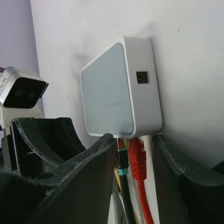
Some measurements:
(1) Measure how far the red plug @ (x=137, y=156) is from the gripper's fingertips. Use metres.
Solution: about 0.015 m
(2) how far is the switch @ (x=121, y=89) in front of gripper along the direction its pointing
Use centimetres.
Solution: about 1.9 cm
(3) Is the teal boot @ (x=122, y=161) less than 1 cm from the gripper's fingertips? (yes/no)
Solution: no
